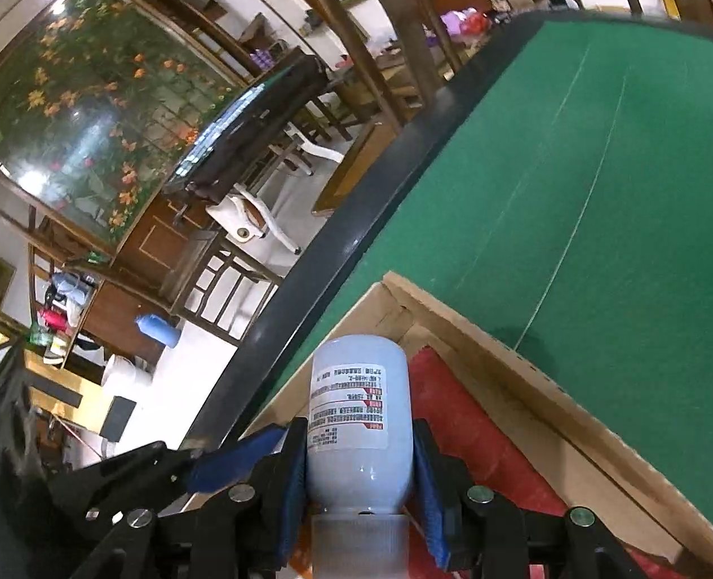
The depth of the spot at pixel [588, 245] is 5.9 inches.
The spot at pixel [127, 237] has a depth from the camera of 88.3 inches.
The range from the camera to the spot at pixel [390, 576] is 2.7 inches.
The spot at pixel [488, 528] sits 2.2 inches from the camera.
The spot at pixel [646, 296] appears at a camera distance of 4.6 inches.
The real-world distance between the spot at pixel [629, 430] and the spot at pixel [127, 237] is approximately 113.8 inches.
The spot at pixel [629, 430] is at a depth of 3.8 inches.
